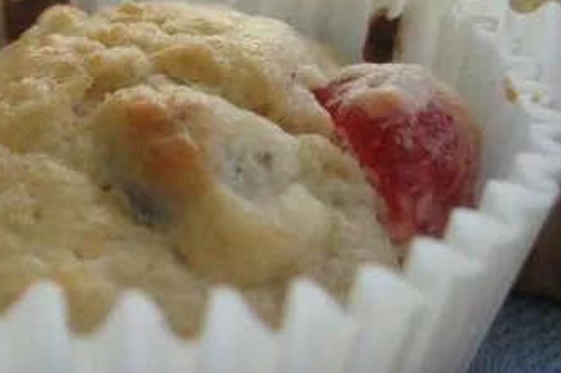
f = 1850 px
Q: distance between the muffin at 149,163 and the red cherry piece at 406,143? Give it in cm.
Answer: About 2.4 cm
